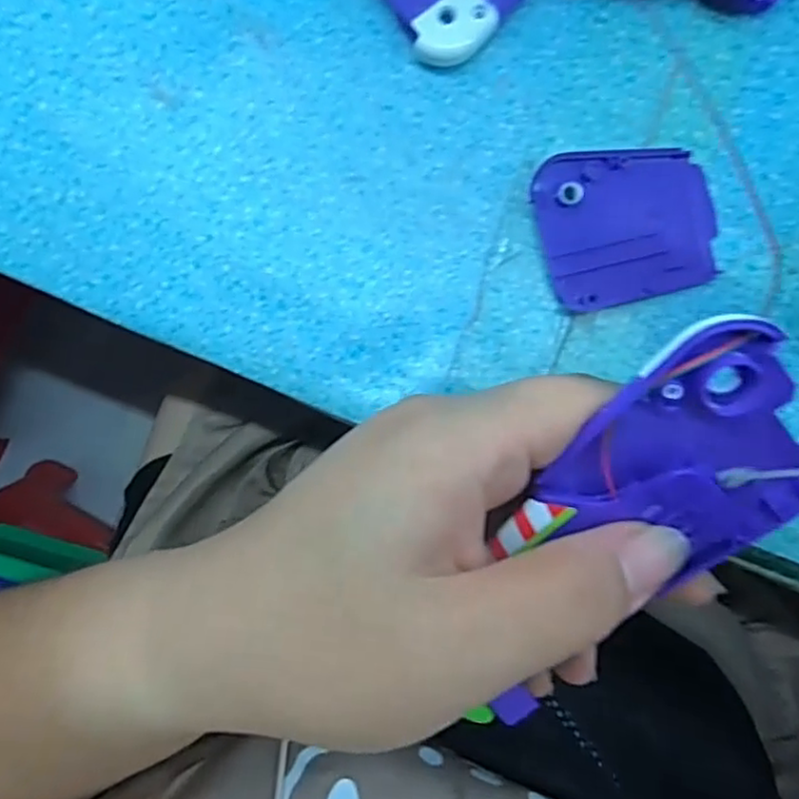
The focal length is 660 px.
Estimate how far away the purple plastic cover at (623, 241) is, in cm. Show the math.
Edges: (535, 230), (717, 230)
True size ≈ 6.2 cm
Apparent size = 717 − 535 = 182 px
Distance from the camera = focal length × true size ÷ apparent size = 660 × 6.2 ÷ 182 = 22.5 cm
